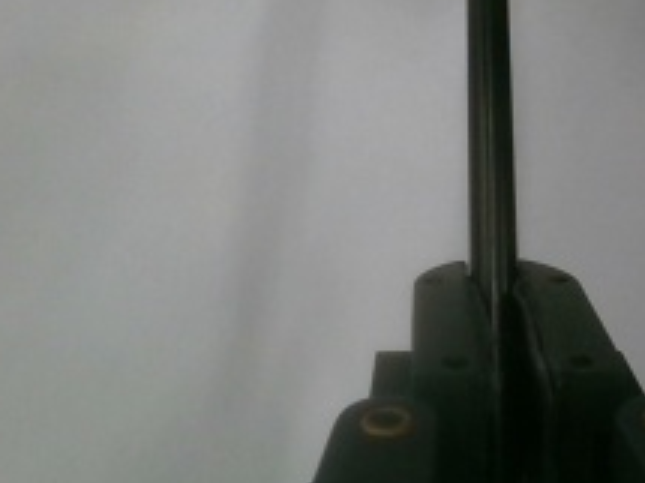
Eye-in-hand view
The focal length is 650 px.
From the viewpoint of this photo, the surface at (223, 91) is 18.4 centimetres away.
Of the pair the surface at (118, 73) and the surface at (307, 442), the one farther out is the surface at (118, 73).
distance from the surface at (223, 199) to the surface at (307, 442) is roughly 6.4 centimetres
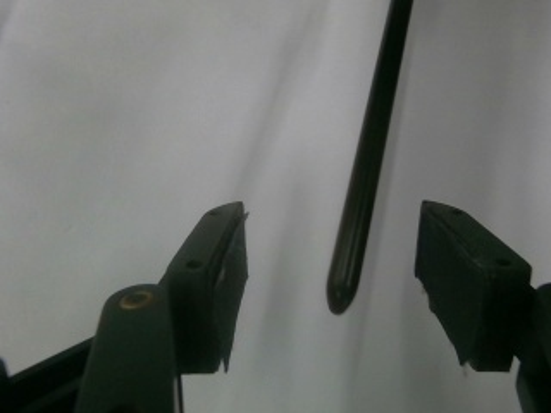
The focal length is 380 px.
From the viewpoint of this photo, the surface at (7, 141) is 17.1 centimetres away.
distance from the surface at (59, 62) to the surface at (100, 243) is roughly 8.8 centimetres
